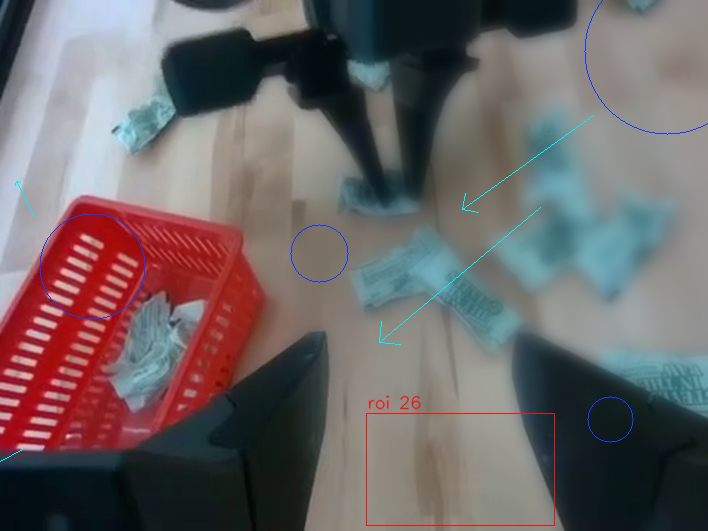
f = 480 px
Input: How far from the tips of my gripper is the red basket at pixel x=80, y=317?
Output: Approximately 0.235 m.
